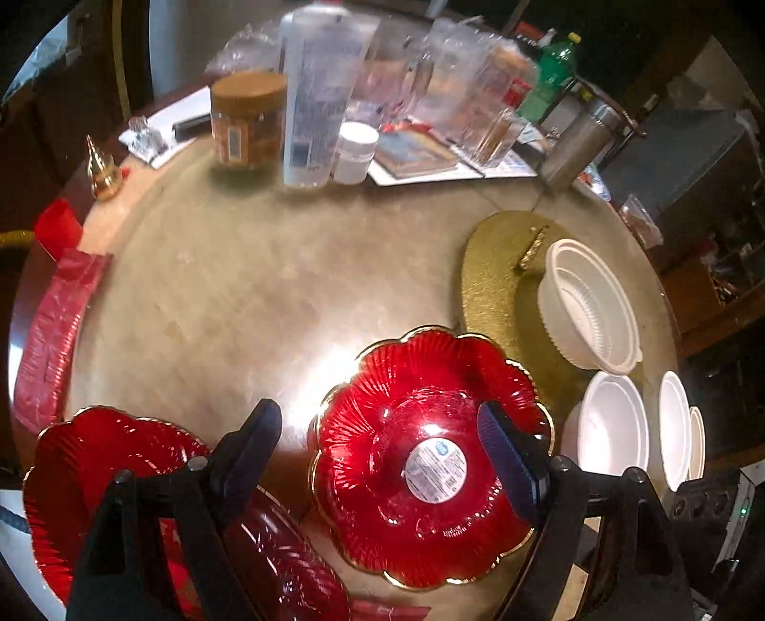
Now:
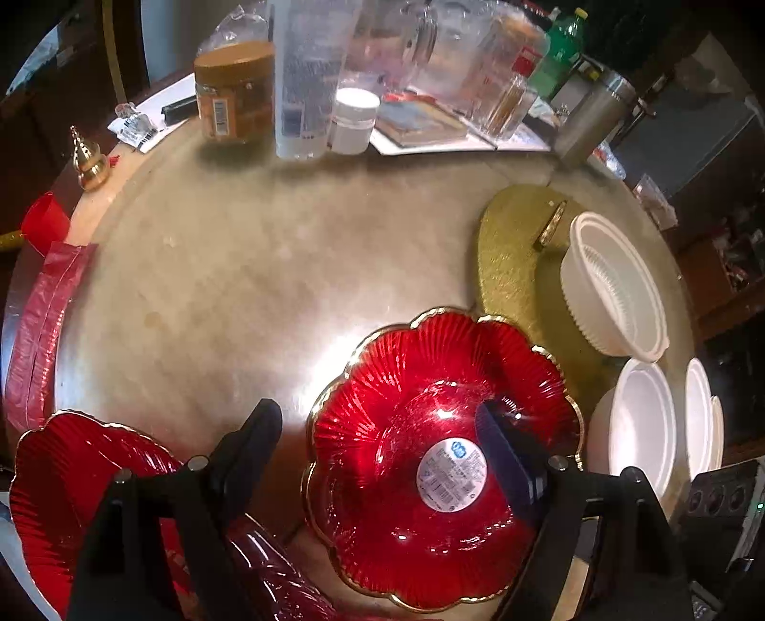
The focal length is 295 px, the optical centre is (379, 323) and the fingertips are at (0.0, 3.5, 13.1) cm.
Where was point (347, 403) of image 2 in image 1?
[347, 406]
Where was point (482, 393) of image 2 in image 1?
[463, 401]
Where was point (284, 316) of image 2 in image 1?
[290, 330]
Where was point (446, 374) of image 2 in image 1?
[431, 383]
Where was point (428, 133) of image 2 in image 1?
[421, 164]
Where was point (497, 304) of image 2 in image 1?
[478, 323]
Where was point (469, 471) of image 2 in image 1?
[451, 467]
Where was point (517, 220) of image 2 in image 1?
[500, 245]
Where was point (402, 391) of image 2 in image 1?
[392, 398]
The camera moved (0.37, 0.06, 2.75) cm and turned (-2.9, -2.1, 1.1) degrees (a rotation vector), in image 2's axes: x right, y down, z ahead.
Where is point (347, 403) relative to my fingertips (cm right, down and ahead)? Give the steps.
Same point in image 1: (347, 406)
Lens distortion: small
With the camera's turn undone = (347, 406) rotated by (2.9, 2.1, -1.1) degrees = (360, 390)
Shift in x = 360 − 347 = 13 px
Pixels from centre = 360 − 379 = -19 px
Depth = (focal length × move right − pixels from centre × move ahead) ÷ shift = (295 × 0.37 − (-19) × 2.75) ÷ 13 = (109.15 − (-52.25)) ÷ 13 = 161.4 ÷ 13 = 12.4 cm
Right of the camera = (x − centre x) × depth ÷ focal length = (347 − 379) × 12.4 ÷ 295 = -1.3 cm
Down from the camera = (y − centre y) × depth ÷ focal length = (403 − 323) × 12.4 ÷ 295 = 3.4 cm
Offset = (right, down, depth) − fingertips = (-1.3, 3.4, 12.4) − (0.0, 3.5, 13.1) = (-1.3, -0.1, -0.7) cm
Between the fingers? yes
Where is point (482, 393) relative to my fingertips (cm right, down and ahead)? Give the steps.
Same point in image 1: (463, 401)
Lens distortion: small
With the camera's turn undone = (463, 401) rotated by (2.9, 2.1, -1.1) degrees = (475, 384)
Shift in y = 384 − 393 = -9 px, too small to triangulate
Estimated depth ≈ 15.8 cm
Right of the camera ≈ 5.9 cm
Down from the camera ≈ 4.0 cm
Offset = (right, down, depth) − fingertips = (5.9, 4.0, 15.8) − (0.0, 3.5, 13.1) = (5.9, 0.5, 2.7) cm
Between the fingers? no
